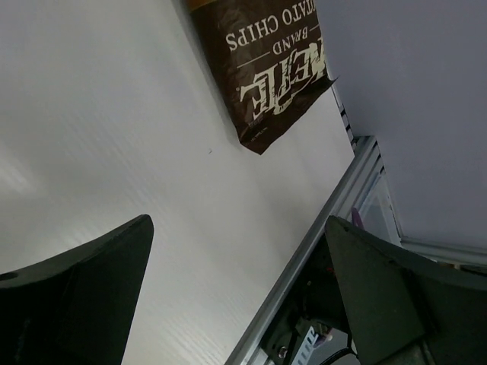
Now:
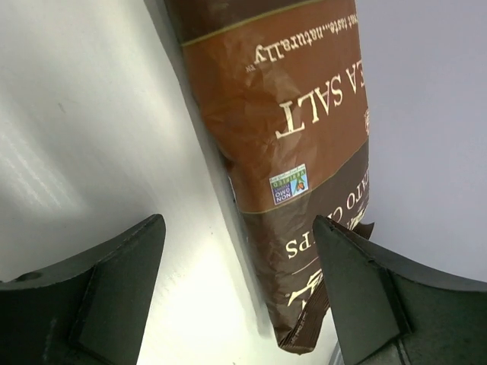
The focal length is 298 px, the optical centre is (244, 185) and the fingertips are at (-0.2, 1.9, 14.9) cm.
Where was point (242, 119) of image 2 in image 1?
out of view
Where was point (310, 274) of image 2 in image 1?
[254, 73]
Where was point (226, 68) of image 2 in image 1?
out of view
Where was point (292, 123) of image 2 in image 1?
out of view
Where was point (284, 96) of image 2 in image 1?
out of view
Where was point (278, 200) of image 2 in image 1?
out of view
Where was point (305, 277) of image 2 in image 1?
[251, 75]
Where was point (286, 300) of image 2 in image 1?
[238, 94]
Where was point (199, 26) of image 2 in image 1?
out of view
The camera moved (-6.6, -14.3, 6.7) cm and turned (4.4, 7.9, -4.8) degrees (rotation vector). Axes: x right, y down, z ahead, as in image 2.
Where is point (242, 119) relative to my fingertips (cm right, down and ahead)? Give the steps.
Match in image 1: out of view, so can't triangulate
Estimated depth ≈ 15.3 cm
Right of the camera = (x - centre x) · depth / focal length = (242 - 244) · 15.3 / 298 = -0.1 cm
Down from the camera = (y - centre y) · depth / focal length = (119 - 185) · 15.3 / 298 = -3.4 cm
Offset = (right, down, depth) - fingertips = (-0.1, -3.4, 15.3) - (-0.2, 1.9, 14.9) = (0.1, -5.3, 0.4) cm
If I closed now, would that point be between the fingertips? no
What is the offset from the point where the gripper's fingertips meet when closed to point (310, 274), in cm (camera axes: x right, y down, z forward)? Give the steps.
Match in image 1: (254, 73)
Lens distortion: small
Without the rotation = (254, 73) rotated by (-4.4, -7.9, 4.8) degrees = (221, 98)
Parallax in y = 98 - 274 = -176 px
Pixels from centre = 98 - 185 = -87 px
Depth = (focal length · move down - pixels from centre · move ahead) / parallax = (298 · (-14.3) - (-87) · 6.7) / (-176) = (-4261.4 - (-582.9)) / (-176) = -3678.5 / (-176) = 20.9 cm
Right of the camera = (x - centre x) · depth / focal length = (310 - 244) · 20.9 / 298 = 4.6 cm
Down from the camera = (y - centre y) · depth / focal length = (274 - 185) · 20.9 / 298 = 6.2 cm
Offset = (right, down, depth) - fingertips = (4.6, 6.2, 20.9) - (-0.2, 1.9, 14.9) = (4.8, 4.3, 6.0) cm
If I closed now, would that point be between the fingertips? no
